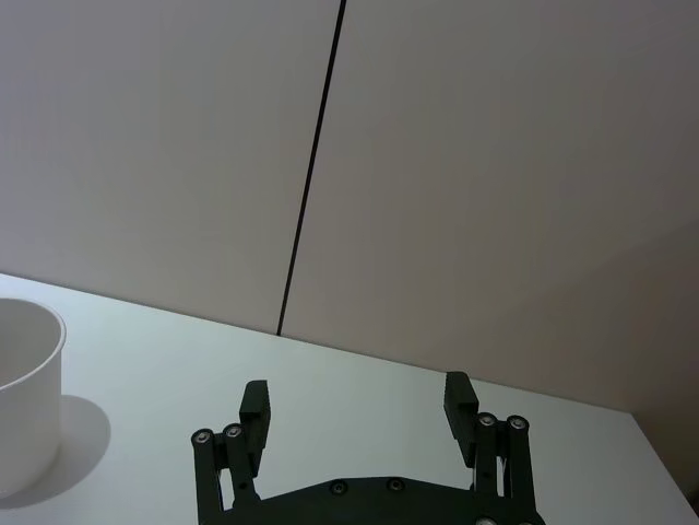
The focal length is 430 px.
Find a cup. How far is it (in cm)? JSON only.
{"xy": [33, 330], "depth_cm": 28.1}
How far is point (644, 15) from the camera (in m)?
0.305
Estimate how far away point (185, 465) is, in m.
0.340
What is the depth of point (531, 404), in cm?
48.1
